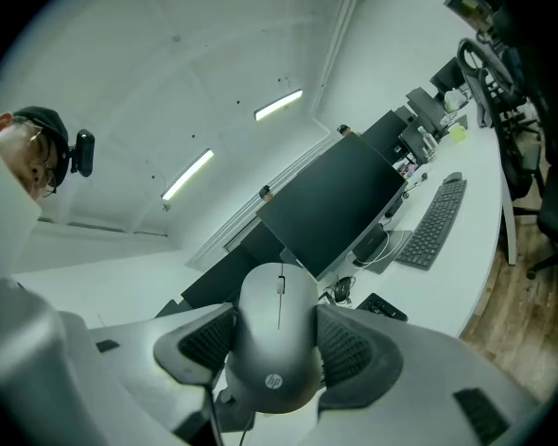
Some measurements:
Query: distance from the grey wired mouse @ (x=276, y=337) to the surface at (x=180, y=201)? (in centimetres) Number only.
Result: 376.1
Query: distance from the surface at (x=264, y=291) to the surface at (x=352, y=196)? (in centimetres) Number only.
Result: 48.6
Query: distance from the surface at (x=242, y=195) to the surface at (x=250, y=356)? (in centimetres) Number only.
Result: 351.2
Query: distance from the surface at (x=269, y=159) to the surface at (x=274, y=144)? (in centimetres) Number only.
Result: 50.2
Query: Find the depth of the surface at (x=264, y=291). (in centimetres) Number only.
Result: 10.3
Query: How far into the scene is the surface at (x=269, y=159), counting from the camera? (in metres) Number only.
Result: 3.563
